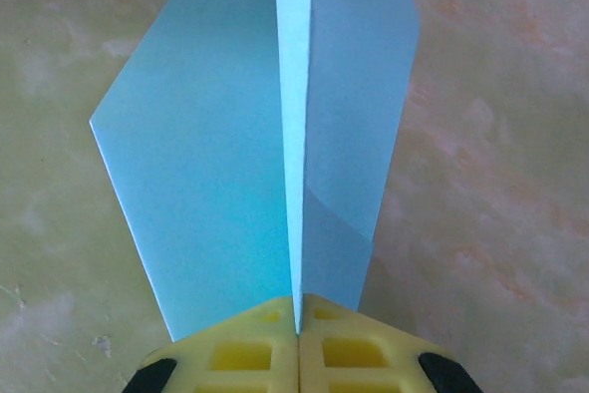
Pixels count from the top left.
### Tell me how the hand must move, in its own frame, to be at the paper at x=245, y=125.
Go 1.7 centimeters left, 2.8 centimeters up and 5.8 centimeters forward.

